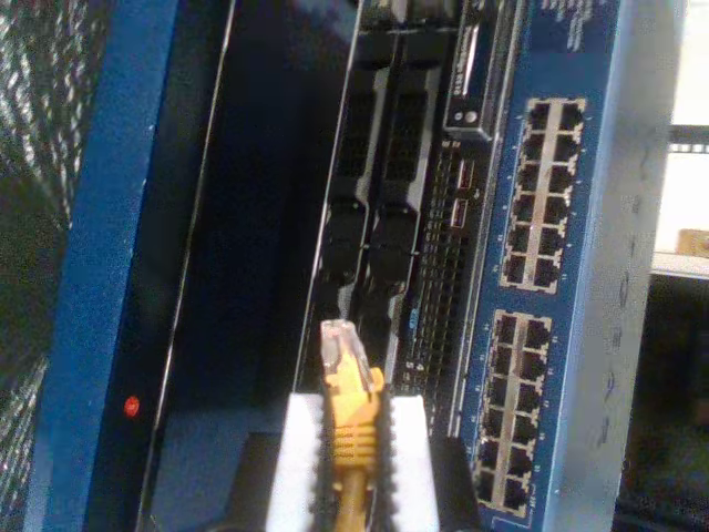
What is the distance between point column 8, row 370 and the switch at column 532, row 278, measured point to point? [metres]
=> Looks like 0.239 metres.
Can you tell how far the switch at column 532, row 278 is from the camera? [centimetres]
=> I'd say 30.7 centimetres.
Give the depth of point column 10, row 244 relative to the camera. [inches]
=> Maybe 11.5 inches.
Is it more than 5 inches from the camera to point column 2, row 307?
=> yes
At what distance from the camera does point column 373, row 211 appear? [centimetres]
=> Point column 373, row 211 sits about 32.9 centimetres away.
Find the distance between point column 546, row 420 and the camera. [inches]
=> Estimated at 11.8 inches.
